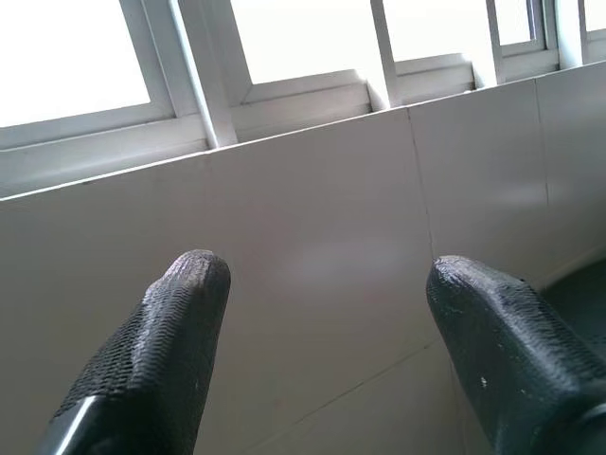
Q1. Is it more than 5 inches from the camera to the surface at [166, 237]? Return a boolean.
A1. True

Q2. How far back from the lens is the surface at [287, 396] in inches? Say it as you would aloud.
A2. Thirteen inches

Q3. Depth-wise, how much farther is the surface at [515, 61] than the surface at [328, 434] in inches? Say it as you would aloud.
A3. Eight inches

